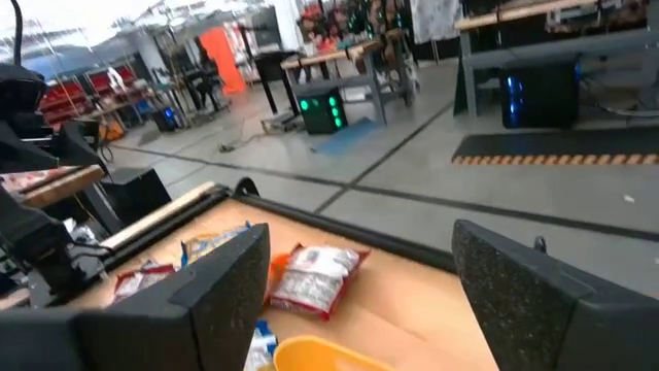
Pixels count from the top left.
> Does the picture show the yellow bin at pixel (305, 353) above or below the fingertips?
below
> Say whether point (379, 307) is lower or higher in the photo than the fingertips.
lower
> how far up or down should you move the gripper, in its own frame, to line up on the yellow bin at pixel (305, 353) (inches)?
7 in down
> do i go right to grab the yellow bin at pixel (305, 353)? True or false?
false
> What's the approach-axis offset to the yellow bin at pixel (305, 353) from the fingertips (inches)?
5 in
